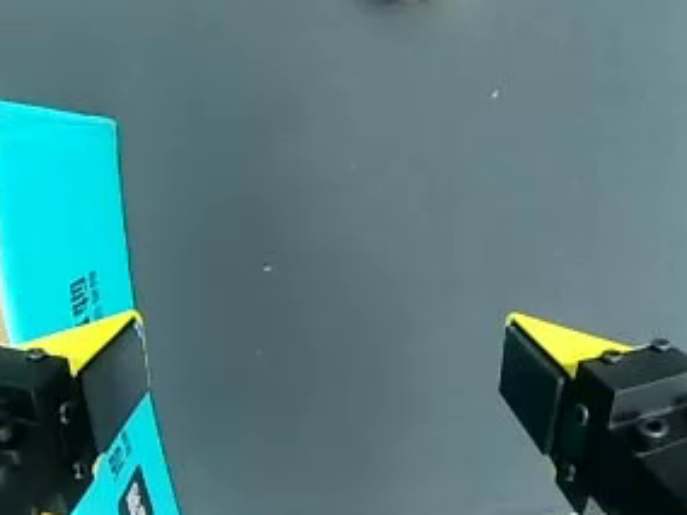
Operator: From where the camera sits, does the point at (x=552, y=375) lie nearer than the point at (x=293, y=134)?
Robot: yes
Operator: Which object lies further away from the lens, the point at (x=615, y=148) or the point at (x=572, y=441)?
Robot: point at (x=615, y=148)
Operator: Tell me the distance between the point at (x=293, y=134) and the point at (x=552, y=375). Measure in millimeters. Just the number.
Robot: 247
Operator: Roughly how far is the point at (x=615, y=148) from the point at (x=572, y=441) in the actual scene? Measure in millimeters. Just the number.
Robot: 301
Operator: For this image, determine the depth of the point at (x=516, y=257). Measure in millimeters. Just the number.
Robot: 335
Operator: What's the distance to the point at (x=492, y=276) from the camera position? Measure in millimeters. Just the number.
Robot: 336
Operator: Say whether the point at (x=477, y=259) is located less than 650 mm from the camera that shot this.
Robot: yes
Operator: How far is the point at (x=492, y=276) away from the point at (x=516, y=257)? Measure in millimeters. Just the number.
Robot: 21
